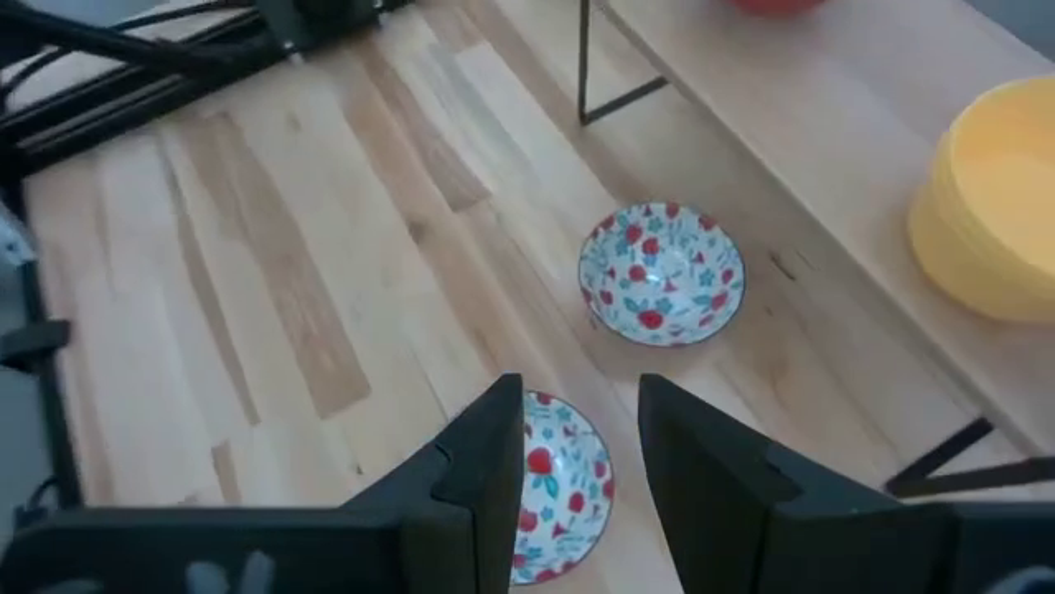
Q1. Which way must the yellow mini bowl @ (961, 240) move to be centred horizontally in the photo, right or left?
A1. left

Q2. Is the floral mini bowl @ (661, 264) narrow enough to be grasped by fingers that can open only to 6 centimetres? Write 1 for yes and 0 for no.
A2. 0

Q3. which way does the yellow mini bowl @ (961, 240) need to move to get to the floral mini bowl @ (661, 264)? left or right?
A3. left

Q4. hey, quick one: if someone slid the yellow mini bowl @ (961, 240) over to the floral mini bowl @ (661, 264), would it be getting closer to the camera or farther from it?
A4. farther

